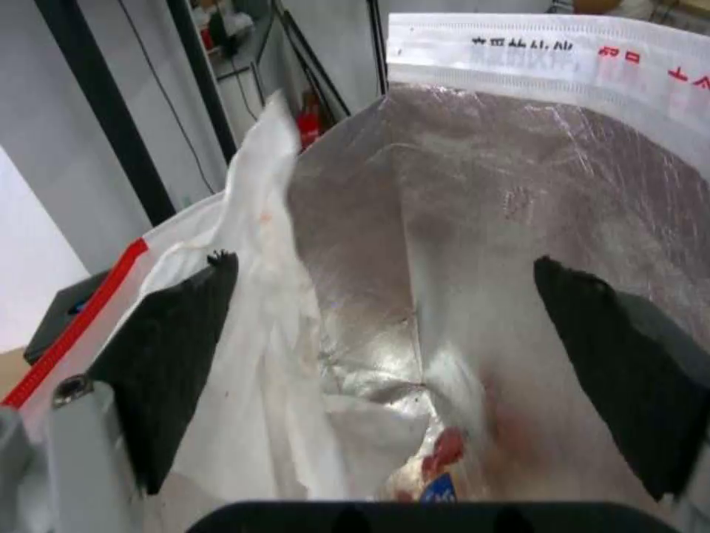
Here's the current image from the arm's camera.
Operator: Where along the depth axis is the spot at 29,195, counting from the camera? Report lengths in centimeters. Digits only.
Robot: 59.2
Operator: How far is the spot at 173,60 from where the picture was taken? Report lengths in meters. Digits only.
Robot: 1.094
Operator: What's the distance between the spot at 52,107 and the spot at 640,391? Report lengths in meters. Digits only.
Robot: 0.863
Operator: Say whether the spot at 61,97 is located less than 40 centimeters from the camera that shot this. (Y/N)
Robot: N
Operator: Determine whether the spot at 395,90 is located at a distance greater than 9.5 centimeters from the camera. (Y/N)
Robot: Y
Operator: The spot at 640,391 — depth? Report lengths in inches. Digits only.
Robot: 3.2
